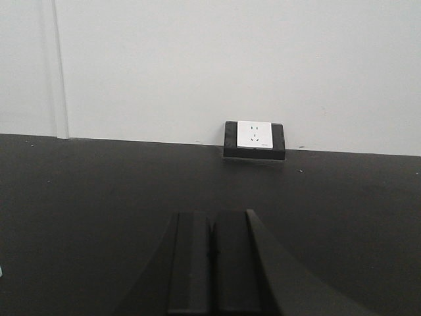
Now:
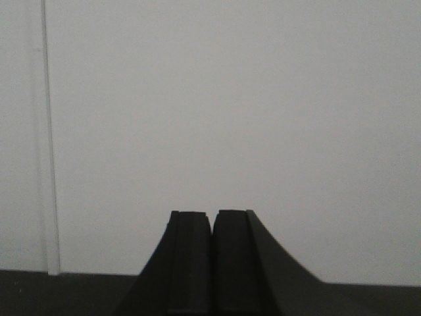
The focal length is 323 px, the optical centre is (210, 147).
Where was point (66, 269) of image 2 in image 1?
[74, 135]
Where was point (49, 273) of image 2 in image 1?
[58, 137]
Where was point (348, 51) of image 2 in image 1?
out of view
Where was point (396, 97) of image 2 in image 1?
out of view
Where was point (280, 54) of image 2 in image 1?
out of view
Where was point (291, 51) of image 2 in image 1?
out of view
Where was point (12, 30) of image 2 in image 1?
out of view
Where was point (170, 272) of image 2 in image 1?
on the gripper
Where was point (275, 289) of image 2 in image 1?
on the gripper
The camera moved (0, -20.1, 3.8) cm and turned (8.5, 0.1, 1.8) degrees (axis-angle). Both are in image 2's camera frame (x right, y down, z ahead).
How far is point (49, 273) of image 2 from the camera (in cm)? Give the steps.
Same point in image 1: (58, 137)
Lens distortion: small
With the camera's turn undone = (58, 137) rotated by (-8.5, -0.1, -1.8) degrees = (57, 190)
Parallax in y = 190 - 273 = -83 px
Pixels from centre = 190 - 147 = 43 px
Depth = (focal length * move down - pixels from centre * move ahead) / parallax = (323 * (-20.1) - 43 * 3.8) / (-83) = (-6492.3 - 163.4) / (-83) = -6655.7 / (-83) = 80.2 cm
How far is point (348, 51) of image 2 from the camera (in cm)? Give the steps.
Same point in image 1: out of view, so can't triangulate
Depth by eye: about 72.4 cm
